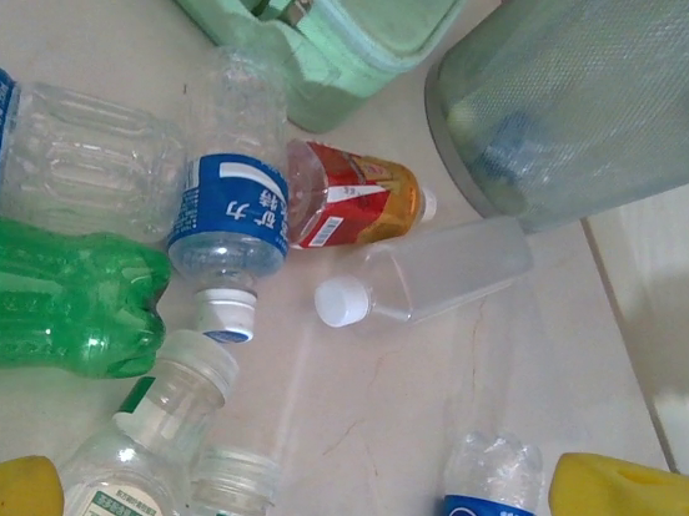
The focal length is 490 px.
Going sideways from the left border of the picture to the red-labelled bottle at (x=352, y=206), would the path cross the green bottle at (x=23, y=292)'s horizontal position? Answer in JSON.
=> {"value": "yes"}
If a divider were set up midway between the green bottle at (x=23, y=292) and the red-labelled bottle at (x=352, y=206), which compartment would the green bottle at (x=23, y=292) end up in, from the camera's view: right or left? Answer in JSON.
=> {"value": "left"}
